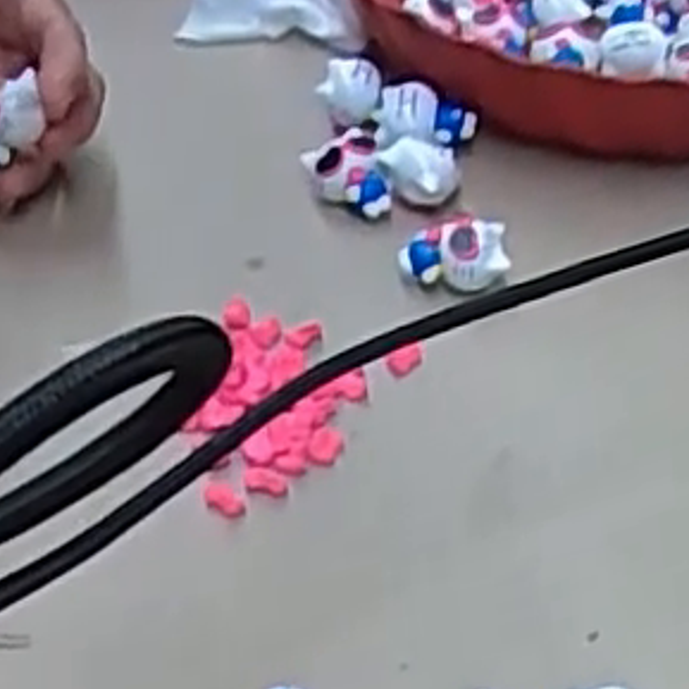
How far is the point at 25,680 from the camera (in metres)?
0.370

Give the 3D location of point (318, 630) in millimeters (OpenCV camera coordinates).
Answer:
(-7, 73, 380)

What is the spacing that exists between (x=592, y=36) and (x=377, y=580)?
291mm

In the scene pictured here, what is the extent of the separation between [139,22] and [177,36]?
25 millimetres

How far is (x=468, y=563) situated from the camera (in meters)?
0.402

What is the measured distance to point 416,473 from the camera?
1.410ft

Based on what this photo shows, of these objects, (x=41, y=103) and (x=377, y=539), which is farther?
(x=41, y=103)

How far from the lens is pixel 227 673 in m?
0.371

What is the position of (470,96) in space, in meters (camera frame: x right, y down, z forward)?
(0.045, -0.088, 0.546)

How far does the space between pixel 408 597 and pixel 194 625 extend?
0.184ft

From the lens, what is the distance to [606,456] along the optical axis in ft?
1.418

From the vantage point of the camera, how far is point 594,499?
0.419 meters

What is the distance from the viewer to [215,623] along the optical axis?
1.270 ft

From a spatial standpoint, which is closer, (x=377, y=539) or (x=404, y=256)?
(x=377, y=539)

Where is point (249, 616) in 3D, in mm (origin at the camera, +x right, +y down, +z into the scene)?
(-25, 71, 389)

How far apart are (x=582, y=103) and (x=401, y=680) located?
23.7 centimetres

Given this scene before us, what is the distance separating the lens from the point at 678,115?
1.730 feet

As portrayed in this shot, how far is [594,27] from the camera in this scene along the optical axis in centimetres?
60.8

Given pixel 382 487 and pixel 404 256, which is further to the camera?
pixel 404 256

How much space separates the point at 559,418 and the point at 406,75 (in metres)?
0.169
